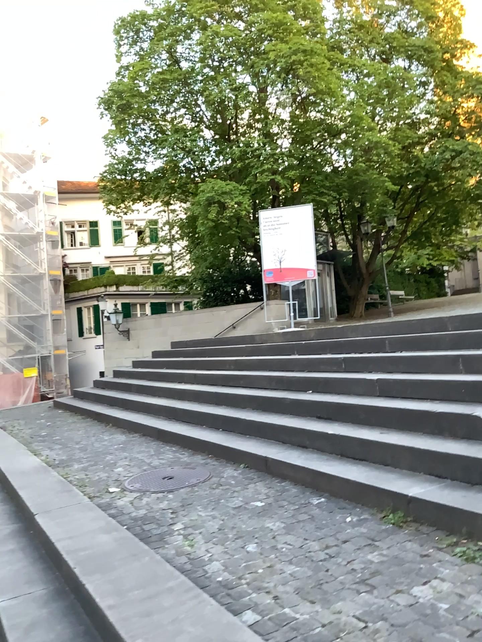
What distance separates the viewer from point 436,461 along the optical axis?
2957mm

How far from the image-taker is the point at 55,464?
4527mm

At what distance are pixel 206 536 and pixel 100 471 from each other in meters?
1.76

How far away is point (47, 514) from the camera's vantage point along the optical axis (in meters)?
3.32

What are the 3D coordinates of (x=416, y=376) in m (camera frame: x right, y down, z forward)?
(1.33, 0.47, 4.02)

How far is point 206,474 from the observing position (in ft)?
12.8

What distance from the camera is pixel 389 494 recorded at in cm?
282

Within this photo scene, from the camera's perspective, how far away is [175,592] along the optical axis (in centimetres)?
211

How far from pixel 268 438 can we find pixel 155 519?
1.46 m

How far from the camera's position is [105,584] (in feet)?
7.36

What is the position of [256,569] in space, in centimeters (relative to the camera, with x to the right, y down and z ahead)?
(7, 108, 226)

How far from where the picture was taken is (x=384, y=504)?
9.32 ft

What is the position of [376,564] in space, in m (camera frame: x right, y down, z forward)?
(0.57, 1.04, 2.22)

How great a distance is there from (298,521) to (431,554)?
2.41ft

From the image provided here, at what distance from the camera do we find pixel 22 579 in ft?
8.87
